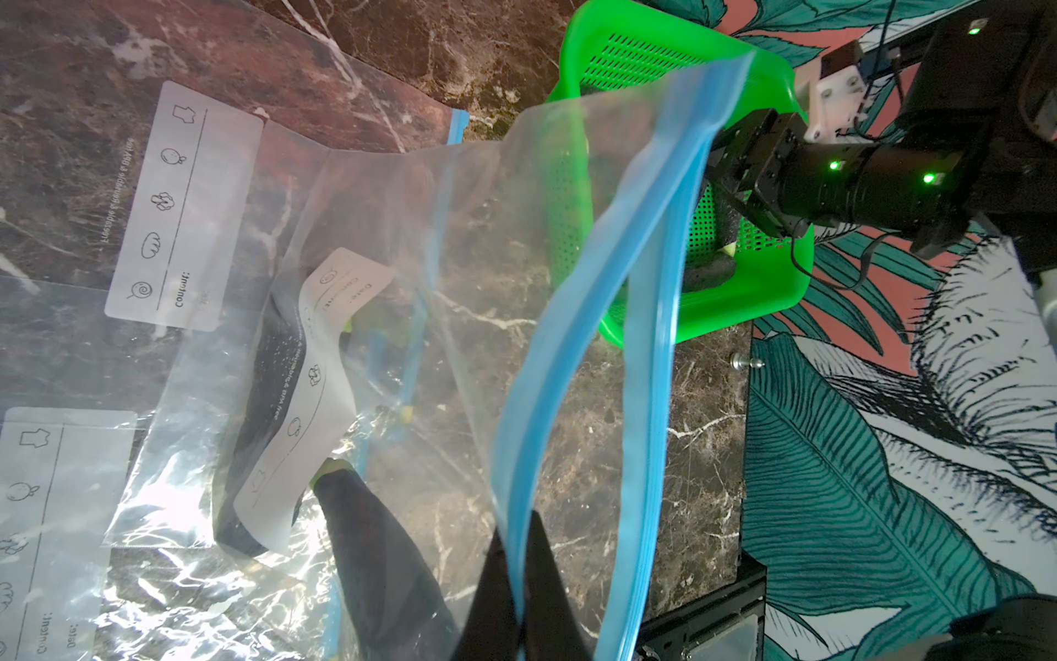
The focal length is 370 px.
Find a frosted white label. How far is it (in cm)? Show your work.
Position in the image: (189, 202)
Opposite edges: (159, 323), (215, 100)
Size in pixels = √((215 - 159)² + (323 - 100)²) = 230 px
Real size ≈ 13.8 cm
Depth = focal length × real size / size in pixels = 370 × 13.8 / 230 = 22.2 cm
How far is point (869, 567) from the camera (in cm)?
49.7
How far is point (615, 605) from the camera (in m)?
0.121
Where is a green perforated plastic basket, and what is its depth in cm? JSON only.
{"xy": [625, 44], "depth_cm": 31.4}
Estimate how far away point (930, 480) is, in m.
0.460
